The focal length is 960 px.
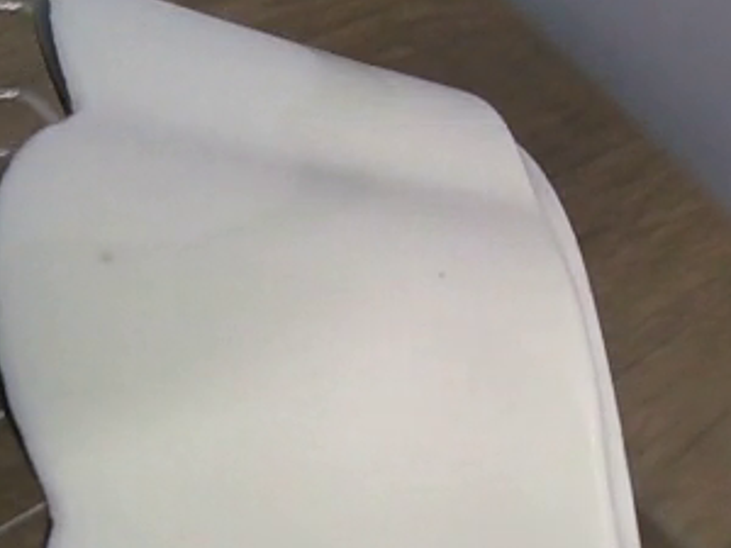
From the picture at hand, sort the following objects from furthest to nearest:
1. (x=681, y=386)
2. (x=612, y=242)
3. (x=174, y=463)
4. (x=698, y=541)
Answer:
(x=612, y=242)
(x=681, y=386)
(x=698, y=541)
(x=174, y=463)

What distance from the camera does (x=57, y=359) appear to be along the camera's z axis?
63 mm

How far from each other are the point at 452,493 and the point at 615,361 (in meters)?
0.377

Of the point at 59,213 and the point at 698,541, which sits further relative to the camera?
the point at 698,541

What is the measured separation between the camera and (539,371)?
2.94 inches

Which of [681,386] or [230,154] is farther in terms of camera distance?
[681,386]

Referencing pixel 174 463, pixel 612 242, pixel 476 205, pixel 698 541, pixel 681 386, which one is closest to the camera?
pixel 174 463

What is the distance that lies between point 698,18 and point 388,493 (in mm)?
569

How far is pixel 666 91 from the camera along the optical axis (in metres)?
0.603

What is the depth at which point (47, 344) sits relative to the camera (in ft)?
0.208

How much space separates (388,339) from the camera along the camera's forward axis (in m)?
0.071

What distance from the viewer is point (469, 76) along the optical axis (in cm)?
52.3

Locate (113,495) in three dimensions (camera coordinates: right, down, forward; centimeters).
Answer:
(-1.6, 1.4, 6.1)

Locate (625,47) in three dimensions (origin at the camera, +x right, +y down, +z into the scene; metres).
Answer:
(0.163, -0.141, 0.611)

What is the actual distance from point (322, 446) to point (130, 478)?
13mm

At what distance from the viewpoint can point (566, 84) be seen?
558 millimetres

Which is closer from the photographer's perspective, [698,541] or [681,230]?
[698,541]

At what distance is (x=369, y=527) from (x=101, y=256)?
2.7cm

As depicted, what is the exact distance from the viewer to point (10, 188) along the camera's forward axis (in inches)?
2.72

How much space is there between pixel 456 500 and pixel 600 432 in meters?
0.014

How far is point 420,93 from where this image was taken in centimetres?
9.4

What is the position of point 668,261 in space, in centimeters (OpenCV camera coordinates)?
(15.6, -0.6, 49.0)

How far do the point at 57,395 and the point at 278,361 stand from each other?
0.050ft
